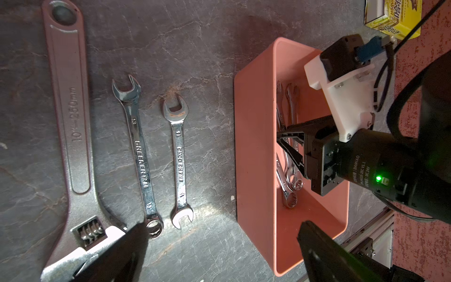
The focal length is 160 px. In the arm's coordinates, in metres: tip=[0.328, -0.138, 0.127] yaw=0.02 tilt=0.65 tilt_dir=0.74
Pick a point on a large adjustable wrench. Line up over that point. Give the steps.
Large adjustable wrench: at (93, 230)
Spot straight below the gripper: (179, 179)
Offset right in the image ≈ -0.083 m
Offset up in the image ≈ -0.031 m
Image right, in the arm's axes = (cos(yaw), sin(yaw)) = (cos(0.02), sin(0.02)) = (1.000, 0.020)
Image up, in the arm's axes = (-sin(yaw), cos(yaw)) = (-0.020, 1.000)
Move = offset right * image right + offset up * image up = -0.083 * (1.000, 0.020) + (-0.031) * (-0.020, 1.000) = (-0.082, -0.033) m
Goal = tip + move = (0.328, -0.138) + (-0.082, -0.033) = (0.246, -0.171) m
Distance to move = sqrt((-0.082)^2 + (-0.033)^2) = 0.088 m
Lined up to begin with (within 0.02 m)? 0.088 >= 0.02, so no
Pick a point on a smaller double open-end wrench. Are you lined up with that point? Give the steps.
Smaller double open-end wrench: at (176, 116)
Spot straight below the gripper: (179, 179)
Offset right in the image ≈ -0.003 m
Offset up in the image ≈ 0.070 m
Image right, in the arm's axes = (cos(yaw), sin(yaw)) = (cos(0.02), sin(0.02)) = (1.000, 0.020)
Image up, in the arm's axes = (-sin(yaw), cos(yaw)) = (-0.020, 1.000)
Move = offset right * image right + offset up * image up = -0.003 * (1.000, 0.020) + 0.070 * (-0.020, 1.000) = (-0.004, 0.070) m
Goal = tip + move = (0.328, -0.138) + (-0.004, 0.070) = (0.324, -0.068) m
Distance to move = sqrt((-0.004)^2 + 0.070^2) = 0.070 m
Lined up (within 0.02 m)? 0.070 >= 0.02, so no
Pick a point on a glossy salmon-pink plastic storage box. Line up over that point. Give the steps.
Glossy salmon-pink plastic storage box: at (270, 223)
Spot straight below the gripper: (179, 179)
Offset right in the image ≈ 0.075 m
Offset up in the image ≈ -0.037 m
Image right, in the arm's axes = (cos(yaw), sin(yaw)) = (cos(0.02), sin(0.02)) = (1.000, 0.020)
Image up, in the arm's axes = (-sin(yaw), cos(yaw)) = (-0.020, 1.000)
Move = offset right * image right + offset up * image up = 0.075 * (1.000, 0.020) + (-0.037) * (-0.020, 1.000) = (0.076, -0.035) m
Goal = tip + move = (0.328, -0.138) + (0.076, -0.035) = (0.404, -0.173) m
Distance to move = sqrt(0.076^2 + (-0.035)^2) = 0.084 m
Lined up to begin with (within 0.02 m)? 0.084 >= 0.02, so no
